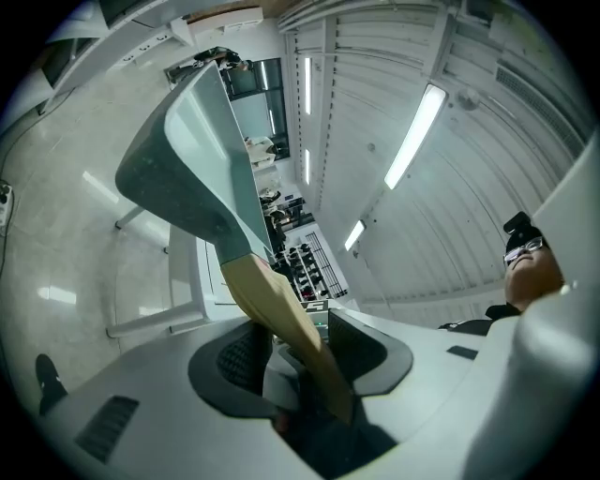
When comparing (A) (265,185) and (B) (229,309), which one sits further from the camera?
(A) (265,185)

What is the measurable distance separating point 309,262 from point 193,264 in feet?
13.05

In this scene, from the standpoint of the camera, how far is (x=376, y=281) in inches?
129.57

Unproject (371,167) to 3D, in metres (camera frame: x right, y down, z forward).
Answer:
(1.253, -1.316, 2.170)

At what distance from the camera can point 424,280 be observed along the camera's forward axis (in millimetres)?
1826

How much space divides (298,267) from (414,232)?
3154 mm

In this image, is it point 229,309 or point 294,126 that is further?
point 294,126

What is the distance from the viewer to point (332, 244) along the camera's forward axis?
4.72 metres

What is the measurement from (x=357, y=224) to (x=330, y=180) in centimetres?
186.6

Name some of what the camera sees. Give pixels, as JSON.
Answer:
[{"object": "pan", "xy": [197, 159]}, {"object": "handle", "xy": [281, 314]}]

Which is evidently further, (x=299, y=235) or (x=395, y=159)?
(x=299, y=235)

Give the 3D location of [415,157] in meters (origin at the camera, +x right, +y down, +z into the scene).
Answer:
(1.161, -0.858, 1.064)

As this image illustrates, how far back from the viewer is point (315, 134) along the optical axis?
3.10 meters

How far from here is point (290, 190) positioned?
209.16 inches

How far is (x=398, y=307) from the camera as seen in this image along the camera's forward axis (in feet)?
7.75

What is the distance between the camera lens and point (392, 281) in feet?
8.74

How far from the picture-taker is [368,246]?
3152 millimetres

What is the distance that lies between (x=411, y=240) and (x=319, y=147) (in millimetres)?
3017
